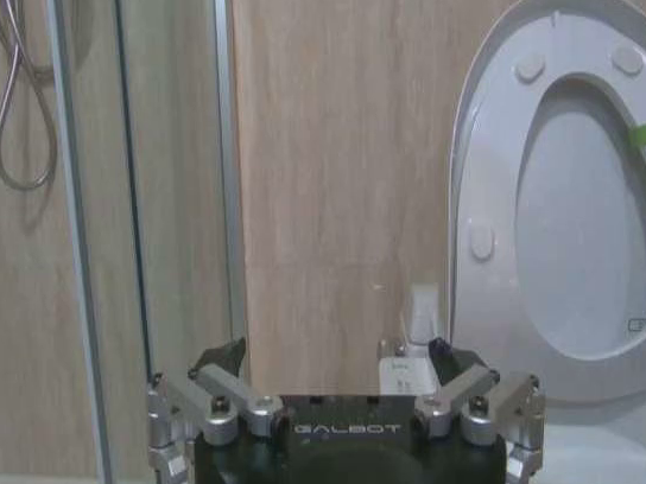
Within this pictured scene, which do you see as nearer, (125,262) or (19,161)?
(125,262)

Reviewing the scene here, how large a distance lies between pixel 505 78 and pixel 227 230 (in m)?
0.597

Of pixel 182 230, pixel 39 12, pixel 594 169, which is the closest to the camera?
pixel 594 169

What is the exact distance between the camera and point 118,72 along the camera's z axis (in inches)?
18.60

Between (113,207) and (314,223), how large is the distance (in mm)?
486

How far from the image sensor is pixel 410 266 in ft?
2.886

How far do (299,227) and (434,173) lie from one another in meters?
0.314

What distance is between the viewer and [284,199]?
34.69 inches

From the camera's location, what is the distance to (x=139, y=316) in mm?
462

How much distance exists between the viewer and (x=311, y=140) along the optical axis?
86.6 cm

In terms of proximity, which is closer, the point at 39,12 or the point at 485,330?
the point at 485,330

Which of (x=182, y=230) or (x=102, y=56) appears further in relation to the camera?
(x=182, y=230)

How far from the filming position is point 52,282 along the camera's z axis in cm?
95.7

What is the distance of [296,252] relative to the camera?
88.8 centimetres

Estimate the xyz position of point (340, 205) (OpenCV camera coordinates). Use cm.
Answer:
(3.7, -6.2, 87.1)

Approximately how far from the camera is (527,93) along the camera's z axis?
1.841 ft

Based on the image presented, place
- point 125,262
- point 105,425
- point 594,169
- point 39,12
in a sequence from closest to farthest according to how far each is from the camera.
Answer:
point 105,425 → point 125,262 → point 594,169 → point 39,12

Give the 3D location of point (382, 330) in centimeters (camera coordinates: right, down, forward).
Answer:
(13.7, 15.2, 89.4)

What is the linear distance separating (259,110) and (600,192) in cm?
65.7

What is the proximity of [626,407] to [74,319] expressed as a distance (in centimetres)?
112.0

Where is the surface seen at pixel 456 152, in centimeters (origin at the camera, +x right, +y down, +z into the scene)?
(19.7, -10.0, 56.8)

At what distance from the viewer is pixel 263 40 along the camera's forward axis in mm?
854

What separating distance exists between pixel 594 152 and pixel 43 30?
3.701 ft
